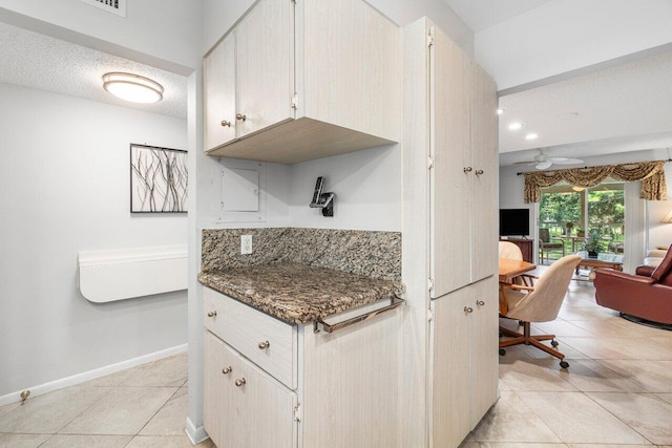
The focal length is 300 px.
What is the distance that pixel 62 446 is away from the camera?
1.68 metres

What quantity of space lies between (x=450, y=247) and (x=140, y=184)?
257cm

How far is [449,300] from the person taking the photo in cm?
144

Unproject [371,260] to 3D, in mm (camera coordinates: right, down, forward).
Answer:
(176, 183, 1492)

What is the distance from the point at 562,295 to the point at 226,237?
114 inches

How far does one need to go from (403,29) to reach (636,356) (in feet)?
11.7

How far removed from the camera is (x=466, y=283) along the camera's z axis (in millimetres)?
1571

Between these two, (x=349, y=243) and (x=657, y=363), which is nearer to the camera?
(x=349, y=243)

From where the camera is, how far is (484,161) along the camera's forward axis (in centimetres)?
173

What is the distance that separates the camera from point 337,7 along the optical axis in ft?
3.69

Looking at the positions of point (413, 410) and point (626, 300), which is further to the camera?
point (626, 300)

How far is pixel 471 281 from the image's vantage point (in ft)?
5.30

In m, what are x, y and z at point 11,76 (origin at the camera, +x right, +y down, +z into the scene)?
(-2.12, -0.97, 1.95)

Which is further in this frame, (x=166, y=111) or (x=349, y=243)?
(x=166, y=111)

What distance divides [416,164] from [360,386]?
0.95 metres

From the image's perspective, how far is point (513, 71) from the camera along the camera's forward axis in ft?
6.00

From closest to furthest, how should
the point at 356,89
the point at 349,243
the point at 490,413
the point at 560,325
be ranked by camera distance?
1. the point at 356,89
2. the point at 349,243
3. the point at 490,413
4. the point at 560,325

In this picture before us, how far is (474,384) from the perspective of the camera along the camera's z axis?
1653mm

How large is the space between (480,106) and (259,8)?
4.03 ft

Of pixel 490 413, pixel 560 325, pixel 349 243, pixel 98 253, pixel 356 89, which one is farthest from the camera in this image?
pixel 560 325

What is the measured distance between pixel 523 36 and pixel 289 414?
2.34m

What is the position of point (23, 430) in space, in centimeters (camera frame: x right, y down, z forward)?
(-189, 125, 181)

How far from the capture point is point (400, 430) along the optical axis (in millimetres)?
1362
